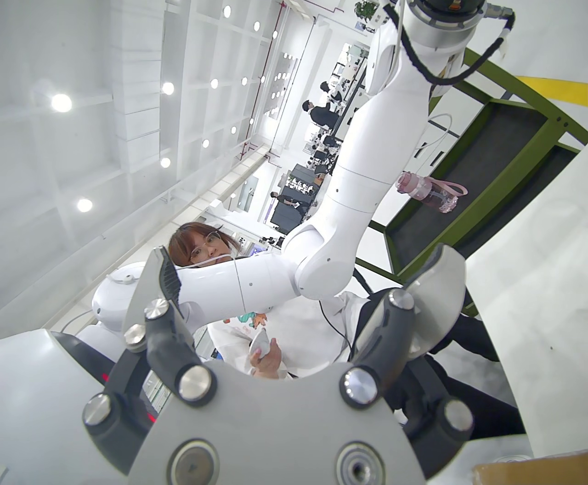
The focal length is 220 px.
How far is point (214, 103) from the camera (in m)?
5.29
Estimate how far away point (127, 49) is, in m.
3.30
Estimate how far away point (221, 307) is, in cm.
32.3
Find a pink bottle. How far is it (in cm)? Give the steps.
Position in the image: (438, 194)
Edge pixels: (424, 203), (435, 179)
Size in pixels = sqrt((435 - 424)^2 + (203 - 179)^2) = 26 px
Actual size: about 8.8 cm
Distance = focal length * actual size / size in pixels = 220 * 8.8 / 26 = 74.5 cm
